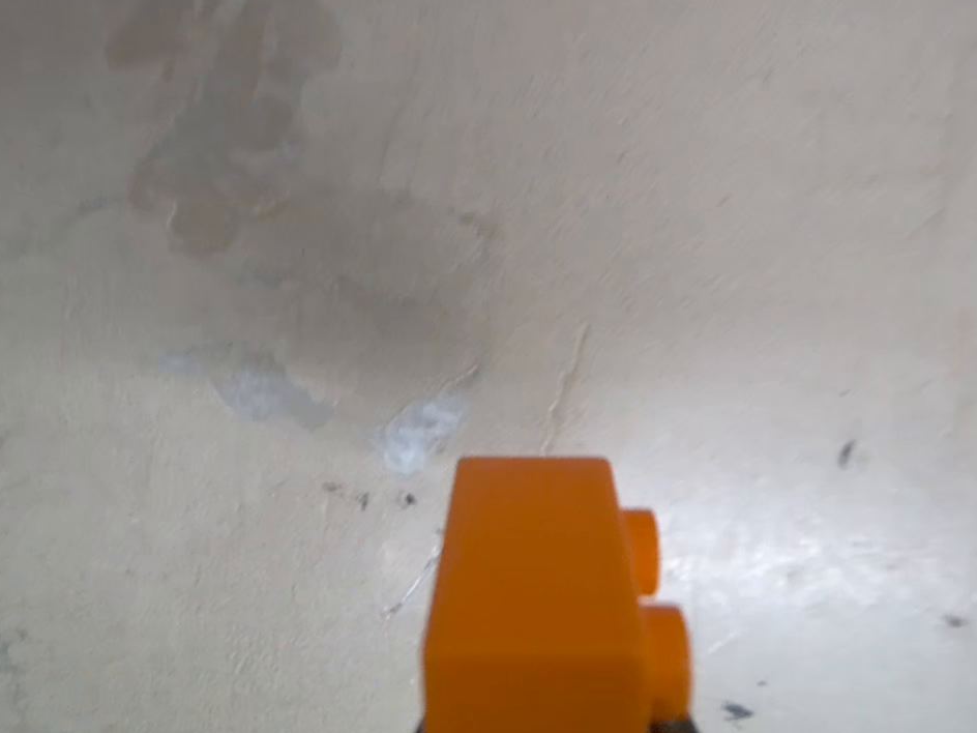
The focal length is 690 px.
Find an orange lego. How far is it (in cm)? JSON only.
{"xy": [558, 665], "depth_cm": 6.0}
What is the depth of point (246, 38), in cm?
14.3
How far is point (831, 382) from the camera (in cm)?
15.3
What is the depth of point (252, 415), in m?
0.156
